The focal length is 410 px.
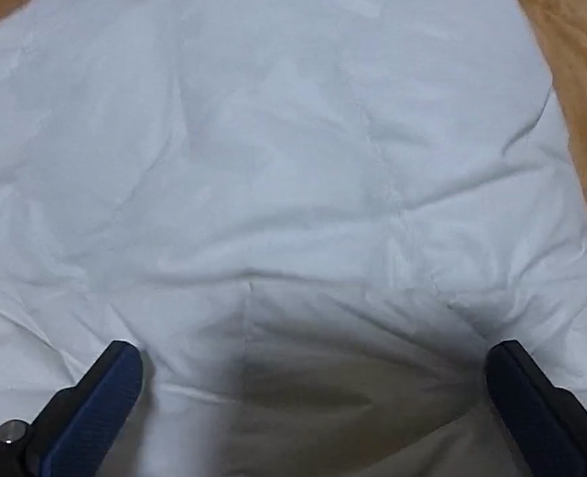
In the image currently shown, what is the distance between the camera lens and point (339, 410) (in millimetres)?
102

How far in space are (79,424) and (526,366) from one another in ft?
0.348

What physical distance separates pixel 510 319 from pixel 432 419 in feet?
0.122

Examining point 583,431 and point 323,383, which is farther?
point 323,383

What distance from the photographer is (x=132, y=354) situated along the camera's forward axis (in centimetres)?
10.4

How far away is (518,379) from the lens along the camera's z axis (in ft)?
0.291

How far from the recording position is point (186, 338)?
0.113m

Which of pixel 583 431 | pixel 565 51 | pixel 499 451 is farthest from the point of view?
pixel 565 51

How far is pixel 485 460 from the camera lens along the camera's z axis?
0.089 metres

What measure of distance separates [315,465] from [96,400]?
57 mm

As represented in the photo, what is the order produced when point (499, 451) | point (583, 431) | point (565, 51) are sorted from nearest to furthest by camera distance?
point (583, 431), point (499, 451), point (565, 51)

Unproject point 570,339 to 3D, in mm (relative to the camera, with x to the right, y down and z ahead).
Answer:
(83, 31, 103)

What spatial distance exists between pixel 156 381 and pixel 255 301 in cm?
3.8

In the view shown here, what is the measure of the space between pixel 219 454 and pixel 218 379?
0.83 inches

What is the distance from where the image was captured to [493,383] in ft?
0.323

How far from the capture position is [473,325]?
0.109 metres

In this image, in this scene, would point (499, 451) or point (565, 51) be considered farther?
point (565, 51)

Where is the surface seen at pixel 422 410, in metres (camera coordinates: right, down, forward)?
(0.034, 0.046, 0.101)

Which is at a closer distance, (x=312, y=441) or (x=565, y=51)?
(x=312, y=441)

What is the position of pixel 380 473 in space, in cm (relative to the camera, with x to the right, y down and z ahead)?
(2.2, 6.1, 9.3)

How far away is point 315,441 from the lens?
9.9 centimetres

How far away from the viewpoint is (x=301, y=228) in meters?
0.120

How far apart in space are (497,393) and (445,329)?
0.079 ft
